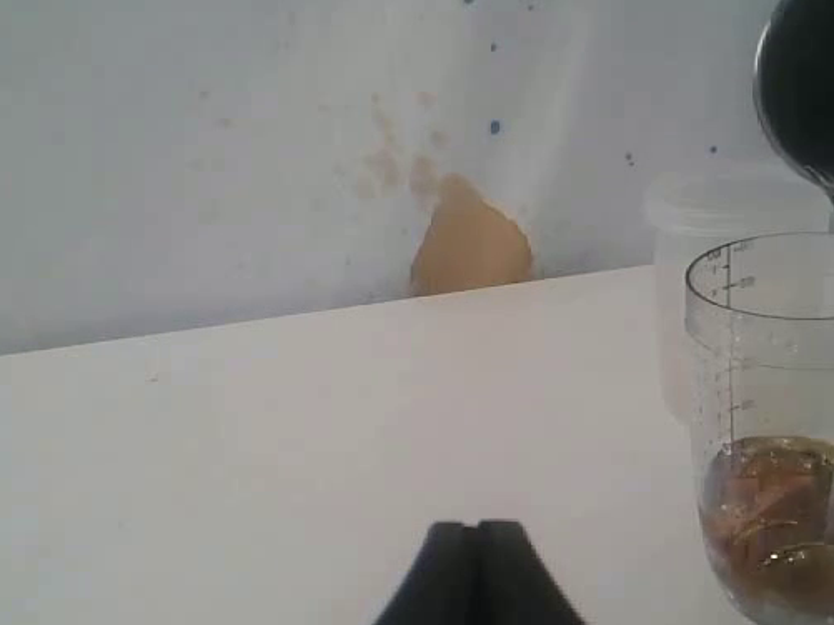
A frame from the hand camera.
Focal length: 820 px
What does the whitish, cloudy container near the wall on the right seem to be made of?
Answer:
It seems to be made of translucent plastic.
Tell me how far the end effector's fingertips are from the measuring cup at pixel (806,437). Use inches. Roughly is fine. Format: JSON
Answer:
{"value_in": 8}
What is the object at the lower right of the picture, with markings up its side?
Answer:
A clear measuring cup
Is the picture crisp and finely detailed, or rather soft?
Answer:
It is rather soft, with fine details looking slightly blurred.
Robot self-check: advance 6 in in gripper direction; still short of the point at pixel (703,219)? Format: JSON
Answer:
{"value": true}
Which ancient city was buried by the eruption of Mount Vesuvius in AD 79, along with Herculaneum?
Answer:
Pompeii was buried by that eruption.
